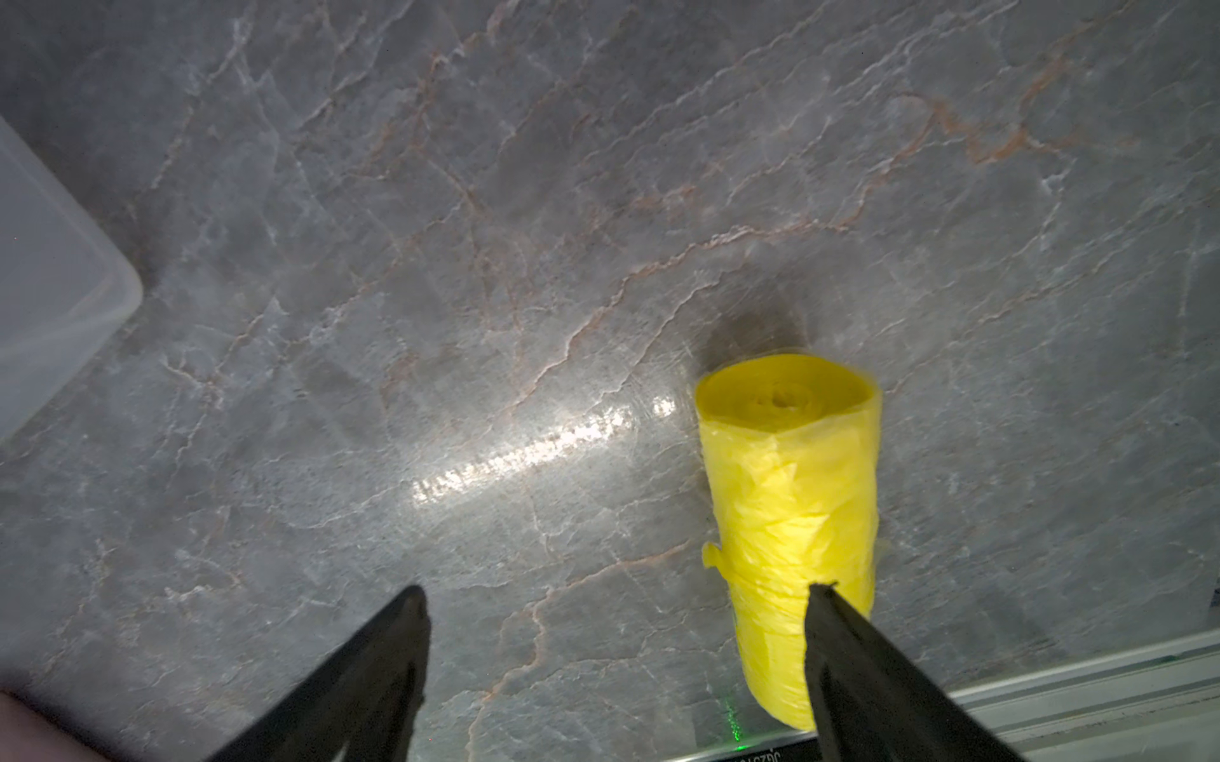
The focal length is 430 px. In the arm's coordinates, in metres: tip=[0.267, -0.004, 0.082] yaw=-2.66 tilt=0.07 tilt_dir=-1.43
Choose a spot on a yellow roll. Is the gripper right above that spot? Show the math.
Yellow roll: at (790, 411)
Going straight down, the gripper lands at: (610, 436)
Error right in the picture ~ 0.048 m
Error up in the picture ~ 0.030 m
Picture right, in the arm's axes = (cos(yaw), sin(yaw)) = (cos(-2.66), sin(-2.66)) = (-0.886, -0.463)
Picture up, in the arm's axes = (-sin(yaw), cos(yaw)) = (0.463, -0.886)
Move = error right * picture right + error up * picture up = 0.048 * (-0.886, -0.463) + 0.030 * (0.463, -0.886) = (-0.029, -0.049) m
Goal = tip + move = (0.267, -0.004) + (-0.029, -0.049) = (0.238, -0.053) m
Distance to move = sqrt((-0.029)**2 + (-0.049)**2) = 0.057 m
Lined up (within 0.02 m)? 0.057 >= 0.02, so no
